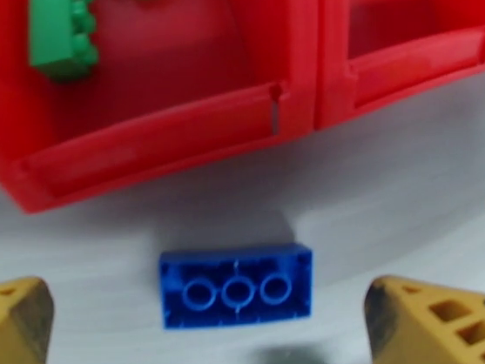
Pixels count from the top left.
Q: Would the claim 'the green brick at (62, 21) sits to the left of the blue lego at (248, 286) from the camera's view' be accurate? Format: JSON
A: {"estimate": "yes"}
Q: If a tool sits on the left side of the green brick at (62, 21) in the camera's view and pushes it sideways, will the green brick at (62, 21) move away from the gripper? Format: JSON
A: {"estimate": "no"}
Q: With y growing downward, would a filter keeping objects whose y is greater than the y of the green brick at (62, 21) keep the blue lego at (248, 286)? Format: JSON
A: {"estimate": "yes"}
